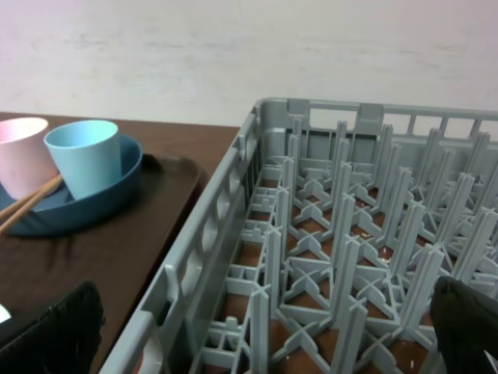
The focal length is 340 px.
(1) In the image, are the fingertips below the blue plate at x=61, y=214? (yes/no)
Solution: yes
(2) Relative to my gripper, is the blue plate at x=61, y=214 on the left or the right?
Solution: left
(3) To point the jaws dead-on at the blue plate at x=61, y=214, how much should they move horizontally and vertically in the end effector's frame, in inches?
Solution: left 7.8 in and down 3.7 in
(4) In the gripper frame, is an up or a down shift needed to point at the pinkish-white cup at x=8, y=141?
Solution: down
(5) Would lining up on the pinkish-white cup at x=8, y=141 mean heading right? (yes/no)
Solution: no
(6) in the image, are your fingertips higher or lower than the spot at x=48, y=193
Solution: lower
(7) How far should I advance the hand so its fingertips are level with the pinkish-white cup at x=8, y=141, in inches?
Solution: 10.4 in
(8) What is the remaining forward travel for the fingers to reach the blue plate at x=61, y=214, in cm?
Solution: 22.1 cm
